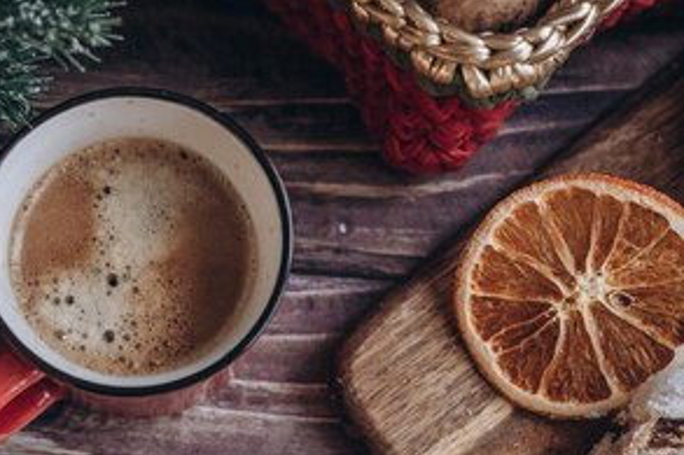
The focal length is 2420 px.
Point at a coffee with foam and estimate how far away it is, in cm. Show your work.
Location: (134, 257)
Endpoints: (15, 290), (250, 225)
Span in pixels = √((250 - 15)² + (290 - 225)²) = 244 px
Actual span ≈ 6.6 cm
Depth = focal length · actual span / span in pixels = 2420 · 6.6 / 244 = 65.5 cm
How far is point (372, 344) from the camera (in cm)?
66.1
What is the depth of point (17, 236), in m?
0.650
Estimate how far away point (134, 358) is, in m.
0.645
